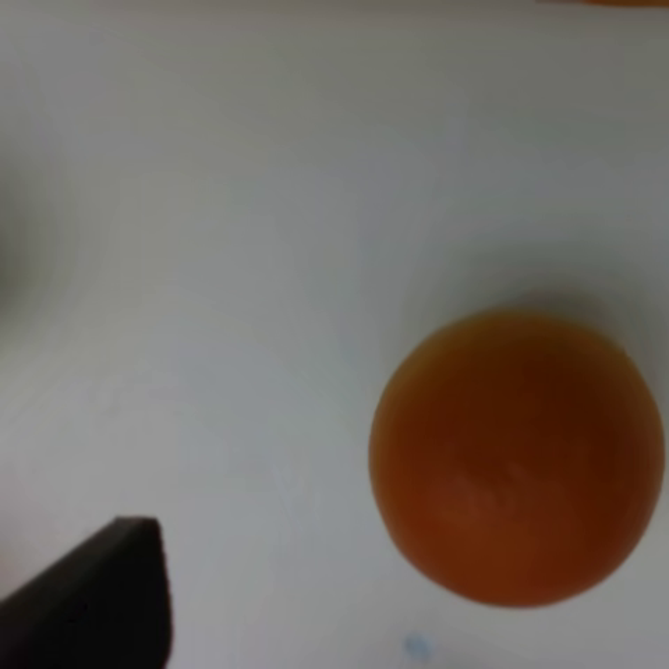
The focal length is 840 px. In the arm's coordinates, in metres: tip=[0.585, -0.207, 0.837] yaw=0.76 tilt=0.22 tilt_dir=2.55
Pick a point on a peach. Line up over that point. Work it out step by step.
Peach: at (514, 452)
Going straight down, the gripper lands at: (479, 434)
Offset right in the image ≈ 0.007 m
Offset up in the image ≈ -0.004 m
Image right, in the arm's axes = (cos(yaw), sin(yaw)) = (cos(0.76), sin(0.76)) = (0.725, 0.689)
Image up, in the arm's axes = (-sin(yaw), cos(yaw)) = (-0.689, 0.725)
Move = offset right × image right + offset up × image up = 0.007 × (0.725, 0.689) + (-0.004) × (-0.689, 0.725) = (0.008, 0.002) m
Goal = tip + move = (0.585, -0.207) + (0.008, 0.002) = (0.593, -0.205) m
Distance to move = √(0.008² + 0.002²) = 0.008 m
Lined up before the move (within 0.02 m)? 0.008 < 0.02, so yes
